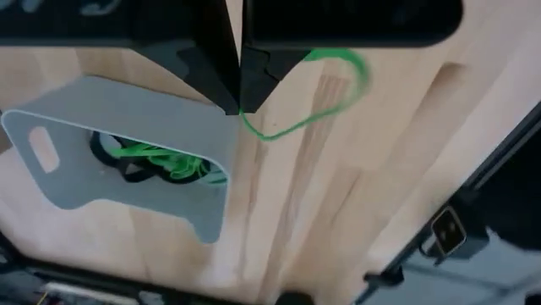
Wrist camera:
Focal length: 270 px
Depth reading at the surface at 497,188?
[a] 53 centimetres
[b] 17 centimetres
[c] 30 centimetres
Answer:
c
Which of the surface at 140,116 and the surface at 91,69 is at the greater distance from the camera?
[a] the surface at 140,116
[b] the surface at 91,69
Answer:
b
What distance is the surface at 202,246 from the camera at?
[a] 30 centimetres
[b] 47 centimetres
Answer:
b
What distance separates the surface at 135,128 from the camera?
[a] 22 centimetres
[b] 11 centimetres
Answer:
a
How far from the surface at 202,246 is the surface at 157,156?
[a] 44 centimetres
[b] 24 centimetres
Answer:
b
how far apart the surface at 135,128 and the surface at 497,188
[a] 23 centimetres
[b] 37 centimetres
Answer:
b
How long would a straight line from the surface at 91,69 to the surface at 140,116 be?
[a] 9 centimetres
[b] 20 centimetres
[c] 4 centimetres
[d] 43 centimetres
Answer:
a
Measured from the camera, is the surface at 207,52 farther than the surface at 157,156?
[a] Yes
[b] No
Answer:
b
